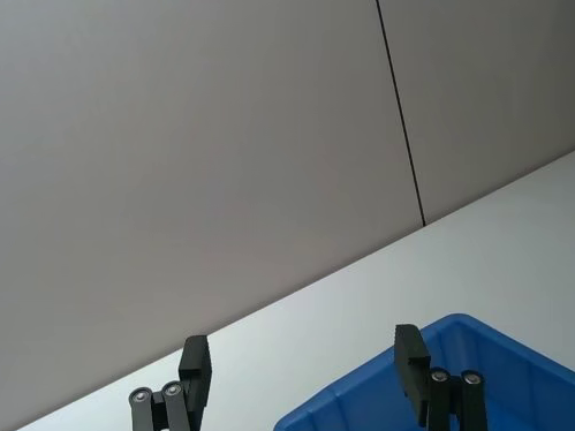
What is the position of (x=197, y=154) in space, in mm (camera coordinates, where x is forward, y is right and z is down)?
(530, -106, -71)

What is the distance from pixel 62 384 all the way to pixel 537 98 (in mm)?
787

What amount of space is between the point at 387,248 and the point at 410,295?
0.414 feet

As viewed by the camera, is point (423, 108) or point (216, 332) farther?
point (423, 108)

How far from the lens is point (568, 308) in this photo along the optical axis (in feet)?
1.45

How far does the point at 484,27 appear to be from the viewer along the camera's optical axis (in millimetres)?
651

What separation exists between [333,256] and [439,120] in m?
0.25

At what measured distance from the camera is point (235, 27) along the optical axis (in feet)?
1.69

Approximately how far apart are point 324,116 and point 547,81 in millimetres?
403

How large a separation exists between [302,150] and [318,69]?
10.4cm

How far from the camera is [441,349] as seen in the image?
36.2 centimetres

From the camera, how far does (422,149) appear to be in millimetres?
661

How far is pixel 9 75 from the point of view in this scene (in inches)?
17.20

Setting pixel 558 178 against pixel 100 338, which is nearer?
pixel 100 338

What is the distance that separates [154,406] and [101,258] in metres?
0.39

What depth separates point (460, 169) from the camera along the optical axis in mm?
698

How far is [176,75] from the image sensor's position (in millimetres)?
501

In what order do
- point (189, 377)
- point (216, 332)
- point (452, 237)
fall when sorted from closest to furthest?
point (189, 377)
point (216, 332)
point (452, 237)

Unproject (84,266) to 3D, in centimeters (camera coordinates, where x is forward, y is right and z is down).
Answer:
(50.5, -22.7, 5.7)

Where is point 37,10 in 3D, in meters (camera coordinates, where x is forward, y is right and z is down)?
(0.434, -0.250, -0.204)

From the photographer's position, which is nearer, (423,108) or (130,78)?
(130,78)

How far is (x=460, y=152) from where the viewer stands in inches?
27.15

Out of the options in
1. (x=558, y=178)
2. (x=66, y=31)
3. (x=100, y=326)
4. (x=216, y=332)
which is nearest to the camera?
(x=66, y=31)
